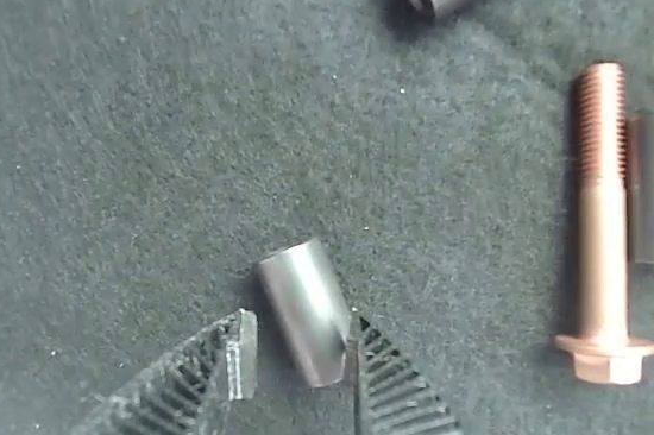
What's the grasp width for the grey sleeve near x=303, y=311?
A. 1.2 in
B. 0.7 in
B. 0.7 in
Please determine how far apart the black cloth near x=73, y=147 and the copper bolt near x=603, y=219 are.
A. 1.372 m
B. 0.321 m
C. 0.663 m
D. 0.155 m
D. 0.155 m
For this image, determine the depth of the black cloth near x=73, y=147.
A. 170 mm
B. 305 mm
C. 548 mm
A. 170 mm
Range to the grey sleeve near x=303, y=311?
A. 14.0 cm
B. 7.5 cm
A. 14.0 cm
